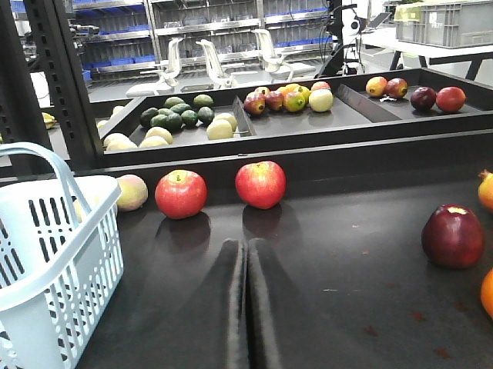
**Question:** Say whether the arm needs to shift left or right to align with the basket located at <62, 263>.
**Answer:** left

**Question:** What depth would a depth sensor at the camera report for the basket located at <62, 263>?
**Answer:** 37.8 cm

